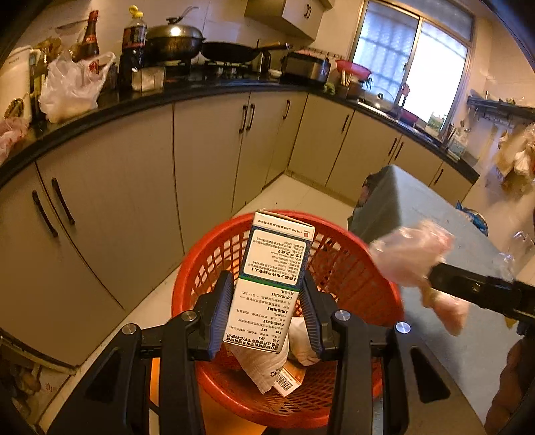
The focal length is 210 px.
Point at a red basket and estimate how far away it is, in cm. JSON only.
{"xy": [342, 269], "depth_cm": 22.8}
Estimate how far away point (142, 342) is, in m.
0.061
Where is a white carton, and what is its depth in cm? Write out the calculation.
Pixel: (272, 271)
Edge pixels: (239, 274), (299, 290)
Span in pixels = √((299 − 239)² + (290 − 274)²) = 62 px
Actual span ≈ 3.3 cm
Depth = focal length × actual span ÷ span in pixels = 210 × 3.3 ÷ 62 = 11.2 cm
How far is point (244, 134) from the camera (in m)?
0.860
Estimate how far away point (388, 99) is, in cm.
137.0
